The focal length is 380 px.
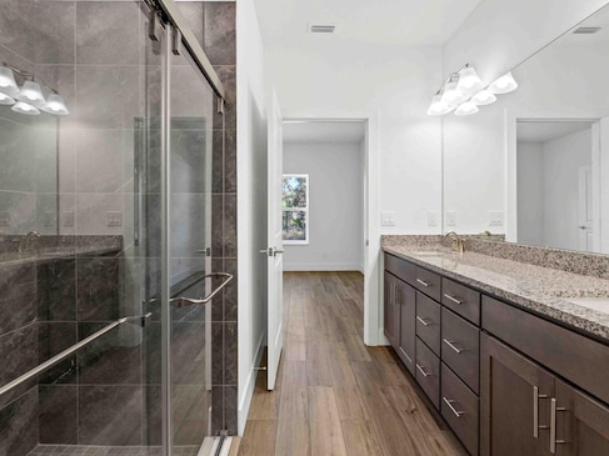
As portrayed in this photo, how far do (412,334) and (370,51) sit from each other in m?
2.41

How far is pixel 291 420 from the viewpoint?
2171 millimetres

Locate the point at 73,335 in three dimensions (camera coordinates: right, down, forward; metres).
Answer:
(-0.49, 0.23, 0.81)

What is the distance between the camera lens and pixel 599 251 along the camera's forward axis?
1.80m

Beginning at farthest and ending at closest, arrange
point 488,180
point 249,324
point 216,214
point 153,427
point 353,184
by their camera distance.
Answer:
point 353,184
point 488,180
point 249,324
point 216,214
point 153,427

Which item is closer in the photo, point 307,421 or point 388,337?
point 307,421

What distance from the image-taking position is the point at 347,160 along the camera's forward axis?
780cm

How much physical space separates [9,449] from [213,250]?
1337 mm

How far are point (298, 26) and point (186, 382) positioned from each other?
2727 millimetres

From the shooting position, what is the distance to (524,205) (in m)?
2.46

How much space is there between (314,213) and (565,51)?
599 cm

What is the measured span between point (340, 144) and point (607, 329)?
23.2 ft

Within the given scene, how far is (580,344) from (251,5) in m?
2.60

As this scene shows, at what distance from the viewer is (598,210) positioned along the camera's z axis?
181 centimetres

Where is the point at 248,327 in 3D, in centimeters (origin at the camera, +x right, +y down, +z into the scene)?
(-34, 61, 233)

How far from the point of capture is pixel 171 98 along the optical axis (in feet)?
4.31

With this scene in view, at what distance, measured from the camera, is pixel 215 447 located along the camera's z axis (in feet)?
6.14

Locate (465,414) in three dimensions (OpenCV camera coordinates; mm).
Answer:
(735, 849, 1761)

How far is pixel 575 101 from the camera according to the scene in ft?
6.43

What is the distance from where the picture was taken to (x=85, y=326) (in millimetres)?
857

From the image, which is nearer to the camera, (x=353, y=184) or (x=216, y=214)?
(x=216, y=214)

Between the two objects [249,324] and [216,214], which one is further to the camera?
[249,324]

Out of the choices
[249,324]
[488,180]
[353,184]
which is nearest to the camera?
[249,324]
